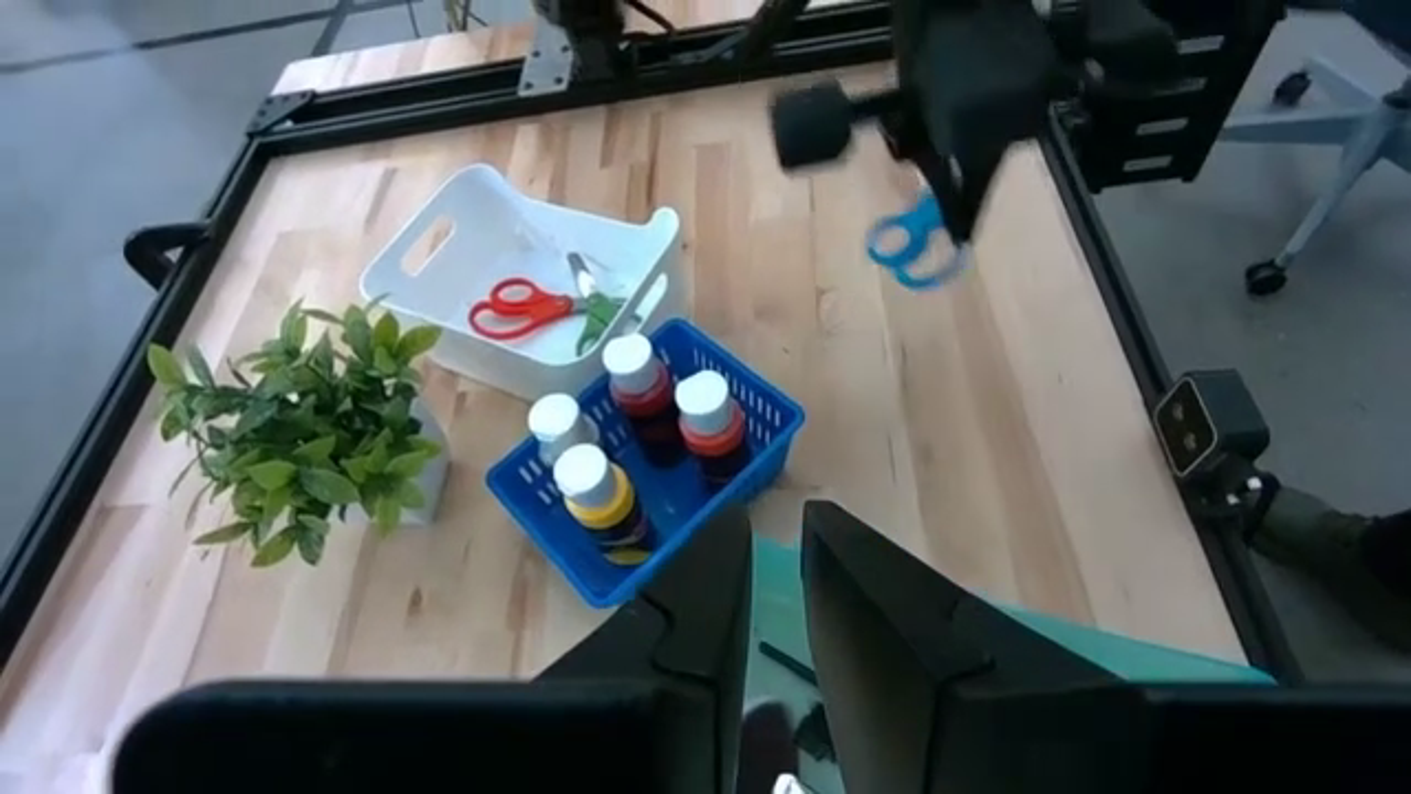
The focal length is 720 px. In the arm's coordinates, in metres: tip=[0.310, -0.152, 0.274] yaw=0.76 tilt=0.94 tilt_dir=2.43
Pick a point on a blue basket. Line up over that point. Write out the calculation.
Blue basket: at (673, 503)
Going straight down, the gripper lands at: (819, 769)
Gap right in the picture: about -0.076 m
Gap up in the picture: about 0.148 m
Picture right, in the arm's axes = (cos(yaw), sin(yaw)) = (cos(0.76), sin(0.76)) = (0.725, 0.689)
Picture up, in the arm's axes = (-sin(yaw), cos(yaw)) = (-0.689, 0.725)
Move = gap right * picture right + gap up * picture up = -0.076 * (0.725, 0.689) + 0.148 * (-0.689, 0.725) = (-0.157, 0.055) m
New position = tip + move = (0.310, -0.152) + (-0.157, 0.055) = (0.153, -0.097) m
Length of the move = sqrt((-0.157)^2 + 0.055^2) = 0.166 m
Lined up to begin with (within 0.02 m)? 0.166 >= 0.02, so no
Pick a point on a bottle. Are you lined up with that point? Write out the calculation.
Bottle: at (589, 477)
Going straight down, the gripper lands at: (819, 769)
Gap right in the picture: about -0.098 m
Gap up in the picture: about 0.116 m
Picture right, in the arm's axes = (cos(yaw), sin(yaw)) = (cos(0.76), sin(0.76)) = (0.725, 0.689)
Picture up, in the arm's axes = (-sin(yaw), cos(yaw)) = (-0.689, 0.725)
Move = gap right * picture right + gap up * picture up = -0.098 * (0.725, 0.689) + 0.116 * (-0.689, 0.725) = (-0.151, 0.017) m
New position = tip + move = (0.310, -0.152) + (-0.151, 0.017) = (0.159, -0.135) m
Length of the move = sqrt((-0.151)^2 + 0.017^2) = 0.152 m
Lined up (within 0.02 m)? 0.152 >= 0.02, so no
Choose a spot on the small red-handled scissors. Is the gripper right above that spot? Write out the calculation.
Small red-handled scissors: at (525, 307)
Going straight down, the gripper lands at: (819, 769)
Gap right in the picture: about -0.187 m
Gap up in the picture: about 0.304 m
Picture right, in the arm's axes = (cos(yaw), sin(yaw)) = (cos(0.76), sin(0.76)) = (0.725, 0.689)
Picture up, in the arm's axes = (-sin(yaw), cos(yaw)) = (-0.689, 0.725)
Move = gap right * picture right + gap up * picture up = -0.187 * (0.725, 0.689) + 0.304 * (-0.689, 0.725) = (-0.345, 0.092) m
New position = tip + move = (0.310, -0.152) + (-0.345, 0.092) = (-0.035, -0.060) m
Length of the move = sqrt((-0.345)^2 + 0.092^2) = 0.357 m
Lined up (within 0.02 m)? 0.357 >= 0.02, so no
